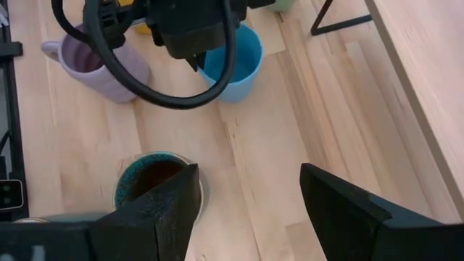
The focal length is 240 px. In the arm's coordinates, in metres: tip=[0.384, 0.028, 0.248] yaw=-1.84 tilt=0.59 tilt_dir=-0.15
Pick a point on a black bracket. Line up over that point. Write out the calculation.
Black bracket: pixel (353, 22)
Where the gripper would land: (250, 182)
Offset right in the image ≈ 0.179 m
Offset up in the image ≈ 0.267 m
Image right, in the arm's axes = (cos(yaw), sin(yaw)) = (cos(-1.84), sin(-1.84)) = (-0.266, -0.964)
Image up, in the arm's axes = (-sin(yaw), cos(yaw)) = (0.964, -0.266)
Move = offset right × image right + offset up × image up = 0.179 × (-0.266, -0.964) + 0.267 × (0.964, -0.266) = (0.210, -0.244) m
New position = tip + move = (0.384, 0.028) + (0.210, -0.244) = (0.594, -0.216) m
Distance to move = √(0.210² + (-0.244)²) = 0.322 m
Lined up to begin with (within 0.02 m)? 0.322 ≥ 0.02, so no
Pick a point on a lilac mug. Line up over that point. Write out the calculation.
Lilac mug: pixel (69, 51)
Where the gripper would land: (250, 182)
Offset right in the image ≈ -0.239 m
Offset up in the image ≈ 0.167 m
Image right, in the arm's axes = (cos(yaw), sin(yaw)) = (cos(-1.84), sin(-1.84)) = (-0.266, -0.964)
Image up, in the arm's axes = (-sin(yaw), cos(yaw)) = (0.964, -0.266)
Move = offset right × image right + offset up × image up = -0.239 × (-0.266, -0.964) + 0.167 × (0.964, -0.266) = (0.225, 0.186) m
New position = tip + move = (0.384, 0.028) + (0.225, 0.186) = (0.609, 0.214) m
Distance to move = √(0.225² + 0.186²) = 0.292 m
Lined up to begin with (within 0.02 m)? 0.292 ≥ 0.02, so no
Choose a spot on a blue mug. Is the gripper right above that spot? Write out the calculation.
Blue mug: pixel (250, 51)
Where the gripper would land: (250, 182)
Offset right in the image ≈ 0.002 m
Offset up in the image ≈ 0.183 m
Image right, in the arm's axes = (cos(yaw), sin(yaw)) = (cos(-1.84), sin(-1.84)) = (-0.266, -0.964)
Image up, in the arm's axes = (-sin(yaw), cos(yaw)) = (0.964, -0.266)
Move = offset right × image right + offset up × image up = 0.002 × (-0.266, -0.964) + 0.183 × (0.964, -0.266) = (0.176, -0.051) m
New position = tip + move = (0.384, 0.028) + (0.176, -0.051) = (0.560, -0.023) m
Distance to move = √(0.176² + (-0.051)²) = 0.183 m
Lined up (within 0.02 m)? 0.183 ≥ 0.02, so no
